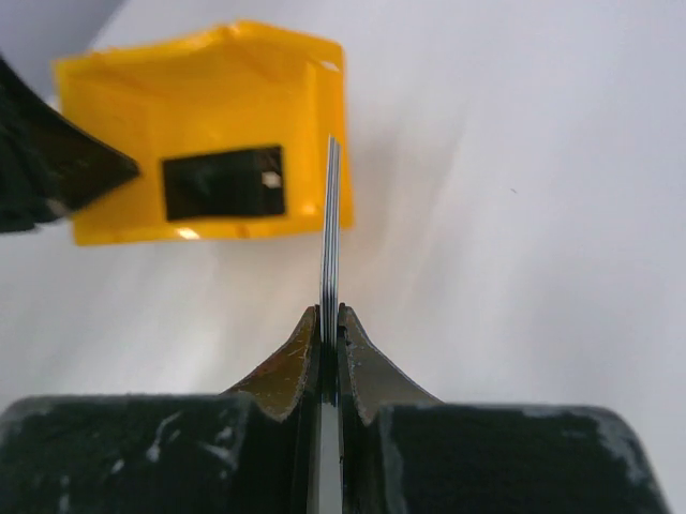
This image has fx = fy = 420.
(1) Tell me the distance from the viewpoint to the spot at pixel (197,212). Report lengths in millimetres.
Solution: ~323 mm
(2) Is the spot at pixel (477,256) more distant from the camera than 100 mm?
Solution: yes
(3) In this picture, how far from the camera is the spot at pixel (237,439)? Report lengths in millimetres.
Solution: ~31 mm
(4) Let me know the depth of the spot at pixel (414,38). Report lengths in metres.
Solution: ~0.437 m
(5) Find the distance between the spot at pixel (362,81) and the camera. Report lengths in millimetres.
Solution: ~430 mm
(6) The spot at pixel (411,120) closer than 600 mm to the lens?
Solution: yes
